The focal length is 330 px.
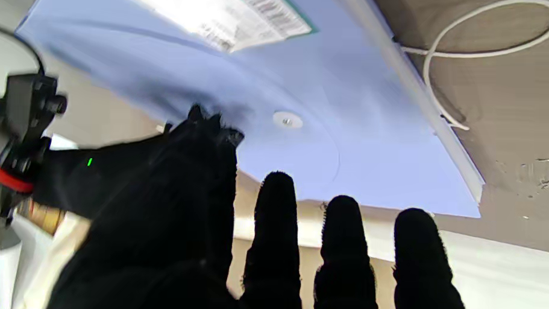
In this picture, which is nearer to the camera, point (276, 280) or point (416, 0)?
point (276, 280)

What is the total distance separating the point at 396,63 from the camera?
163 mm

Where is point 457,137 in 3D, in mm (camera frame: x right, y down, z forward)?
(130, -12, 234)

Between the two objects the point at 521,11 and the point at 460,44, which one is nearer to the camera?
the point at 521,11

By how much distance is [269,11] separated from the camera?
0.143m

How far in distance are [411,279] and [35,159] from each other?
0.290 metres

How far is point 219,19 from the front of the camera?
0.159 m

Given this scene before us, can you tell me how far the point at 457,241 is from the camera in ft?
1.639

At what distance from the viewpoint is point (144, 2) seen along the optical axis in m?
0.162

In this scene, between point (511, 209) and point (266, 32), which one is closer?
point (266, 32)

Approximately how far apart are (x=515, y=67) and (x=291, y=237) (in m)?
0.136

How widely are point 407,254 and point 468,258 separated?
0.454 metres

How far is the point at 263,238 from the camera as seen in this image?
12.1 centimetres

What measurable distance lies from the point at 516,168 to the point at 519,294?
28.8 cm

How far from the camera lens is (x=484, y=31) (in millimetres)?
143

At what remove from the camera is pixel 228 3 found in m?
0.145

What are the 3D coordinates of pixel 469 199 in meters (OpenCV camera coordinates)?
(0.164, 0.038, 0.281)

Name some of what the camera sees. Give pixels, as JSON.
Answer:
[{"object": "small round snap button", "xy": [287, 121]}]
